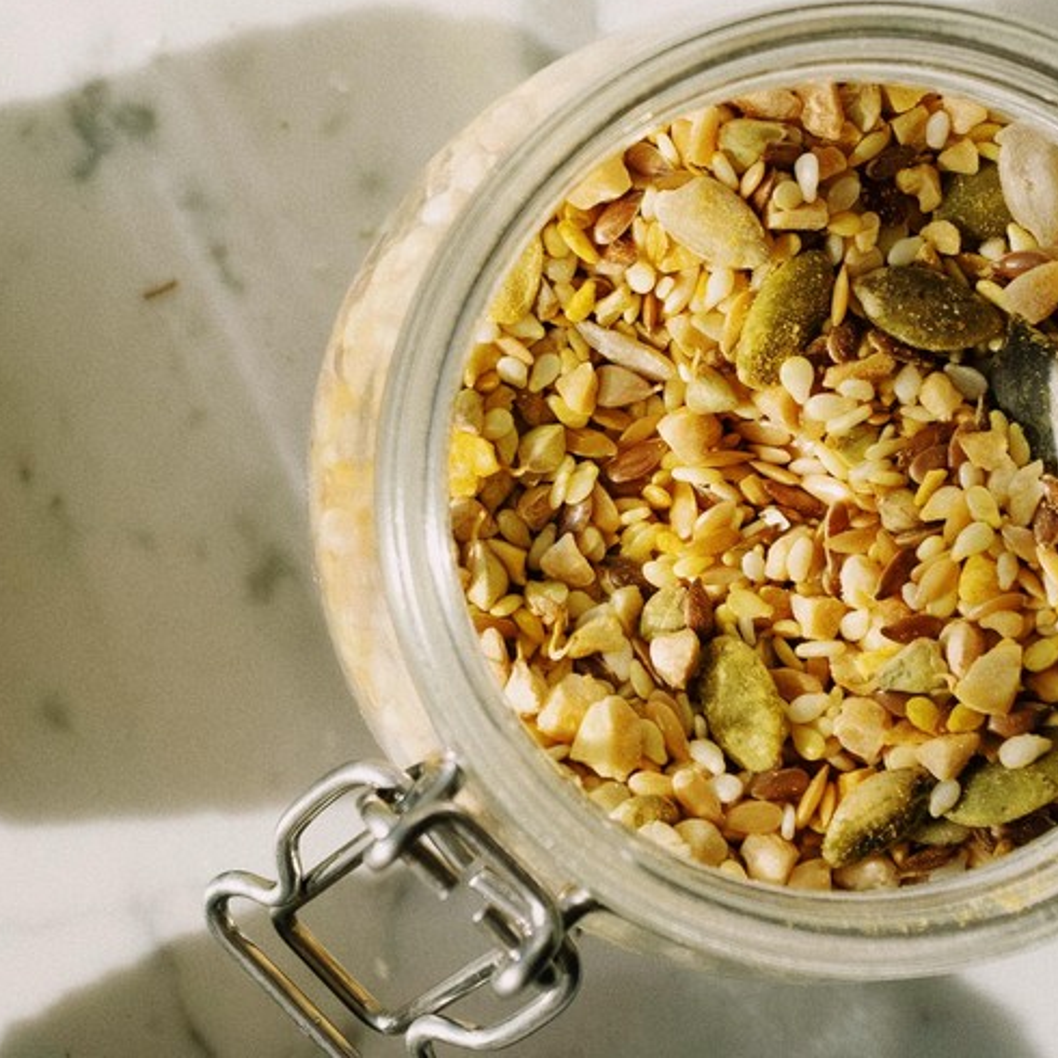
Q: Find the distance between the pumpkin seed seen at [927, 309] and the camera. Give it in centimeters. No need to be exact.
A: 29 cm.
